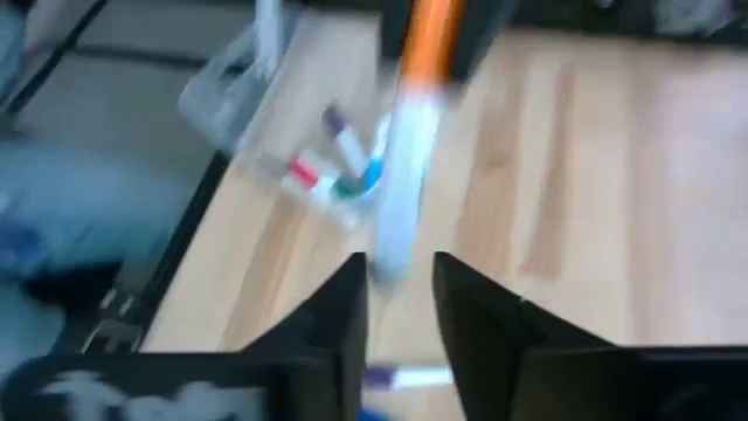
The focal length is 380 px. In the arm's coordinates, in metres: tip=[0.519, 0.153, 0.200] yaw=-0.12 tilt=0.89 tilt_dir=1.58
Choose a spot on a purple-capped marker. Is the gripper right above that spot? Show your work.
Purple-capped marker: at (346, 136)
Going straight down, the gripper lands at: (426, 367)
Gap right in the image ≈ -0.065 m
Gap up in the image ≈ 0.214 m
Image right, in the arm's axes = (cos(yaw), sin(yaw)) = (cos(-0.12), sin(-0.12)) = (0.993, -0.120)
Image up, in the arm's axes = (-sin(yaw), cos(yaw)) = (0.120, 0.993)
Move = gap right · image right + gap up · image up = -0.065 · (0.993, -0.120) + 0.214 · (0.120, 0.993) = (-0.039, 0.220) m
Target = tip + move = (0.519, 0.153) + (-0.039, 0.220) = (0.480, 0.373) m
Distance to move = √((-0.039)² + 0.220²) = 0.223 m
Lined up (within 0.02 m)? 0.223 ≥ 0.02, so no
